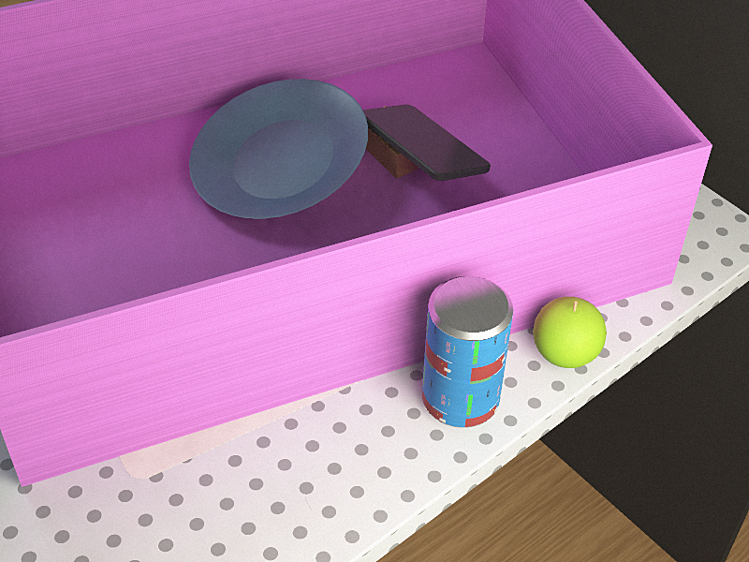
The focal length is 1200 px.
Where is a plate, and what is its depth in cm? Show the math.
Position in the image: (278, 148)
Edge pixels: (193, 182), (364, 114)
Size in pixels = √((364 − 193)² + (182 − 114)²) = 184 px
Actual size ≈ 18.0 cm
Depth = focal length × actual size / size in pixels = 1200 × 18.0 / 184 = 117.4 cm
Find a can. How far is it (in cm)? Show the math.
Position in the image: (465, 350)
Edge pixels: (425, 348), (506, 355)
Size in pixels = √((506 − 425)² + (355 − 348)²) = 81 px
Actual size ≈ 6.3 cm
Depth = focal length × actual size / size in pixels = 1200 × 6.3 / 81 = 93.3 cm
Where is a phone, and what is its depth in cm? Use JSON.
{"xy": [425, 142], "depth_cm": 116.7}
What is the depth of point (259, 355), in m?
0.954
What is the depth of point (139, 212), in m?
1.163
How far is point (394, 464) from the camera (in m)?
0.975
